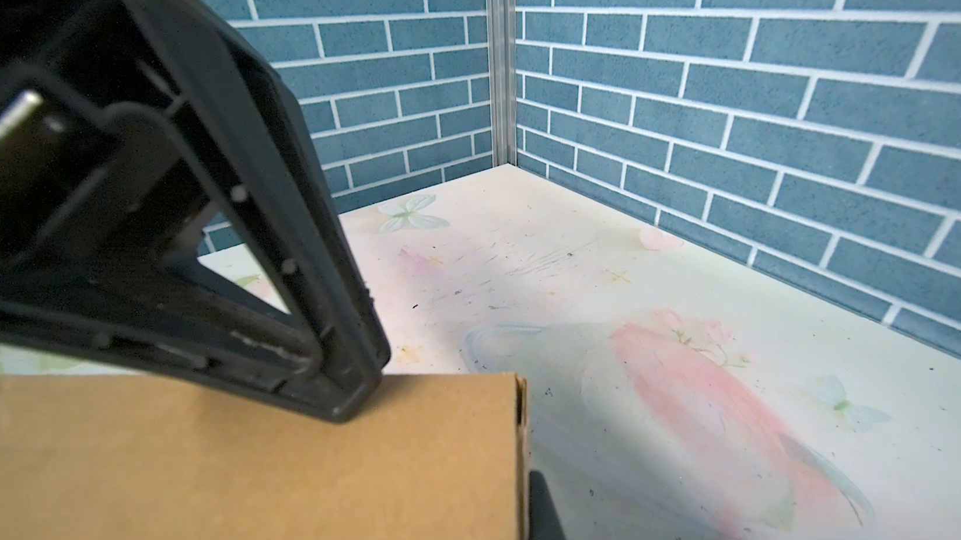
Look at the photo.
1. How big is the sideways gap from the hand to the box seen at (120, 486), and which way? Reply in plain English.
From here, 86 mm left.
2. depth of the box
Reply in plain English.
Maybe 88 mm.
